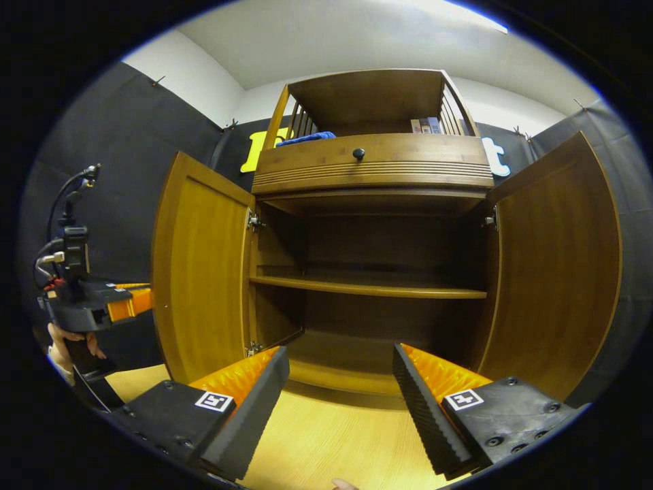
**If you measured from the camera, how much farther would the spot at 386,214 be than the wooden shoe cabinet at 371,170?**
I'd say 10.6 inches.

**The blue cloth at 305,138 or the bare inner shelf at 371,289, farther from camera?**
The blue cloth is deeper.

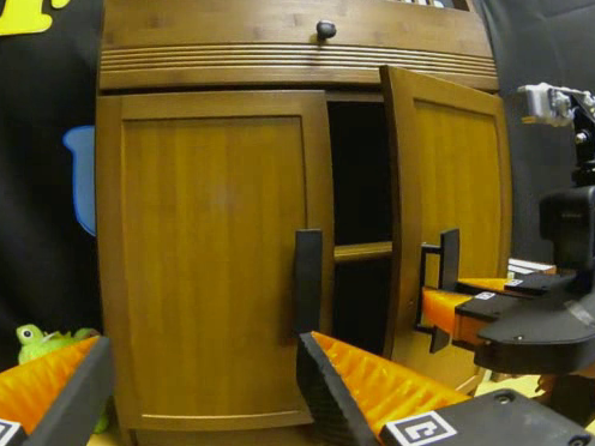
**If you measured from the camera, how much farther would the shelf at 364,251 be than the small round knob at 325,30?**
I'd say 3.6 inches.

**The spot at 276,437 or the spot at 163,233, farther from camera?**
The spot at 276,437 is deeper.

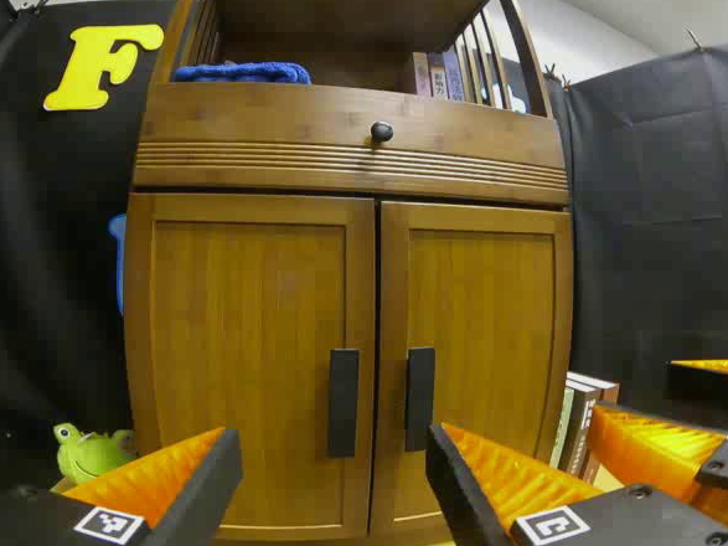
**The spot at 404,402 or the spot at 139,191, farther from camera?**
The spot at 404,402 is deeper.

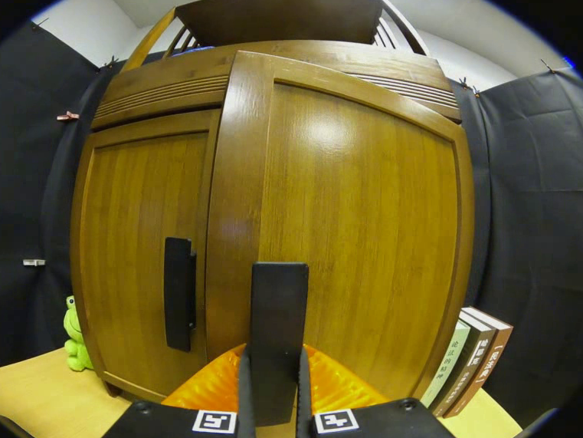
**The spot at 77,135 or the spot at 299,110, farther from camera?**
The spot at 77,135 is deeper.

